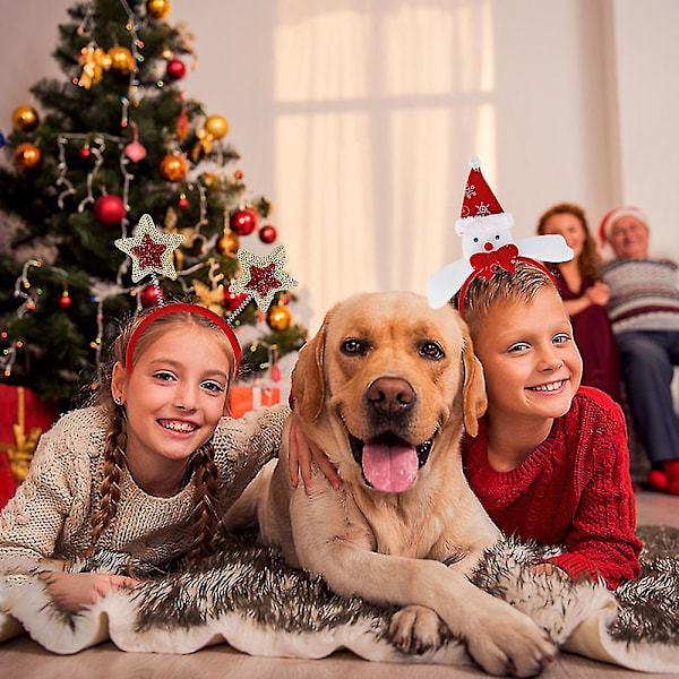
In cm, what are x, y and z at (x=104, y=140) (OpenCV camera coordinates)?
(-120, -102, 352)

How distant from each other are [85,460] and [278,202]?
413 cm

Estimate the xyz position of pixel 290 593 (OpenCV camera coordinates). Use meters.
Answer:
(-0.10, 0.51, 1.39)

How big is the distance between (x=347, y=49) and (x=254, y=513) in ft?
14.8

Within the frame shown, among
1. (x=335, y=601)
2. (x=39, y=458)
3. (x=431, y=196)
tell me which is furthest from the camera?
(x=431, y=196)

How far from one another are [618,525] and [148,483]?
1.15 metres

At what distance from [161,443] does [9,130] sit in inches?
157

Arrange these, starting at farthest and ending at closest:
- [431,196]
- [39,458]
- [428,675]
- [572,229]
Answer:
1. [431,196]
2. [572,229]
3. [39,458]
4. [428,675]

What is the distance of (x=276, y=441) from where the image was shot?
2.01m

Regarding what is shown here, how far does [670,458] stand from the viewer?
12.9ft

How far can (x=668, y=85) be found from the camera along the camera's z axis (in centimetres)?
506

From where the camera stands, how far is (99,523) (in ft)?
5.36

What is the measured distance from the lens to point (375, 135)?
556 centimetres

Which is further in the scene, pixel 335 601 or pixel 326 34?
pixel 326 34

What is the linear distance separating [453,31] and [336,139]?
1285 mm

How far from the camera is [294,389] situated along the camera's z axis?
5.32ft

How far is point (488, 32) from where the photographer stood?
18.1ft

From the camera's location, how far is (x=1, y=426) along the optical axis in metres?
3.24

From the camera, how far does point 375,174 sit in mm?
5547

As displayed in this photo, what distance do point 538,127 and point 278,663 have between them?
5098mm

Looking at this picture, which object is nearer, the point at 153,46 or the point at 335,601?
the point at 335,601

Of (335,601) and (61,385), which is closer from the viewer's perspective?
(335,601)

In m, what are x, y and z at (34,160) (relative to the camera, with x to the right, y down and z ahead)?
(-1.52, -0.89, 3.43)
